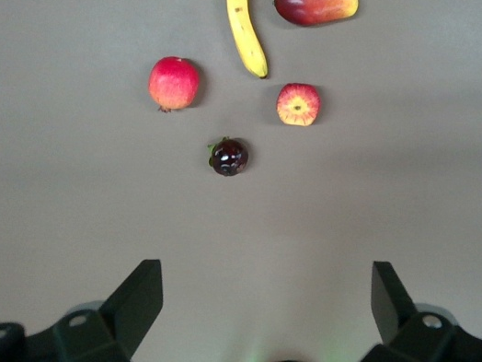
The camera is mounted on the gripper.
Across the image, toward the red-and-yellow oval fruit at (x=315, y=0), which way does the small dark round fruit at (x=230, y=157) need to go? Left or right?
=> Right.
To bring the red-and-yellow oval fruit at (x=315, y=0) to the plain red round fruit at (x=173, y=83), is the motion to the right or to the left in the image?
=> Left.
in the photo, does the red-and-yellow oval fruit at (x=315, y=0) have to go down or up to get to the small dark round fruit at (x=230, y=157)?
=> Down.
